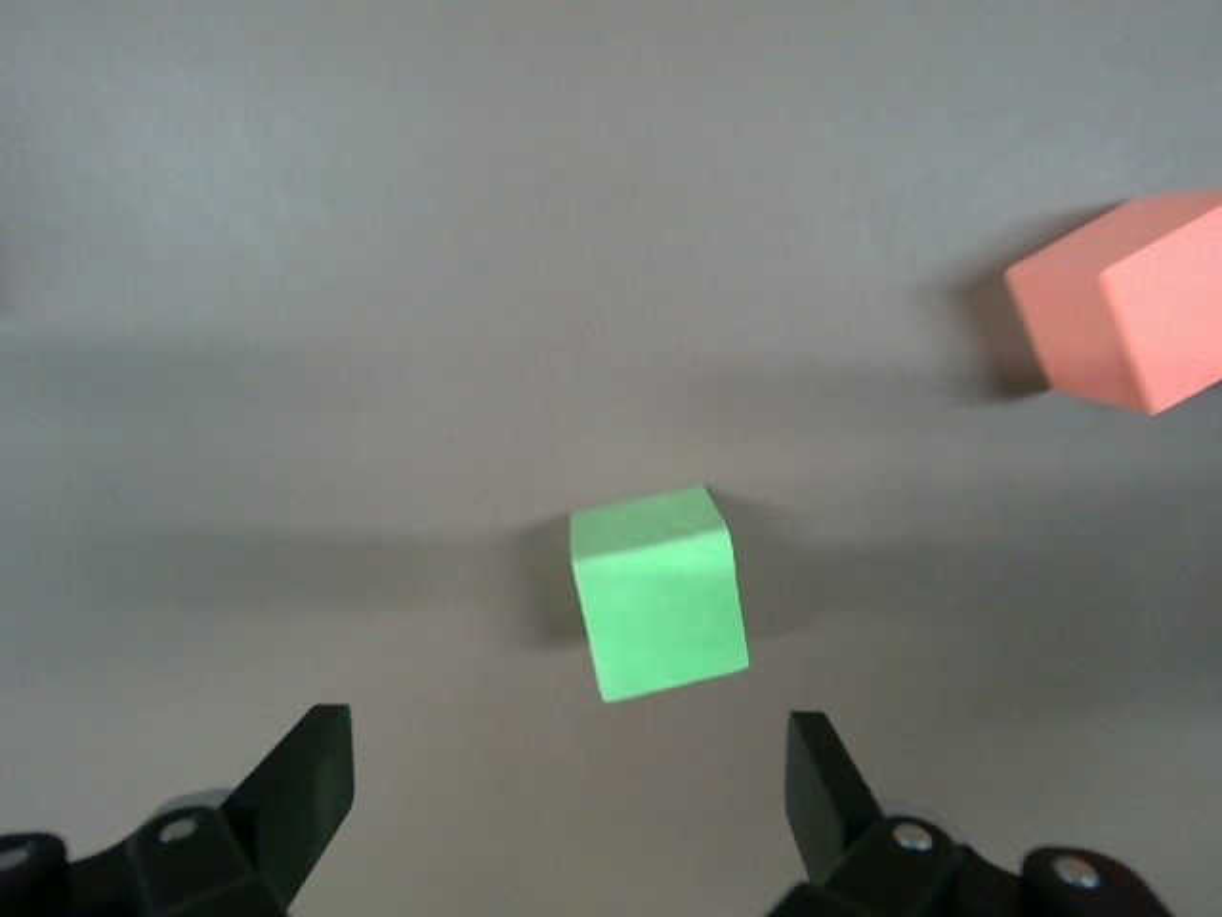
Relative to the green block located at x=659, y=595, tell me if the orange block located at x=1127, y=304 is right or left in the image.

Right.

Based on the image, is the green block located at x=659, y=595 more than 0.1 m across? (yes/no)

No.

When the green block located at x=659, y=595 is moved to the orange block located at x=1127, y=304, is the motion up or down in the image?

Up.

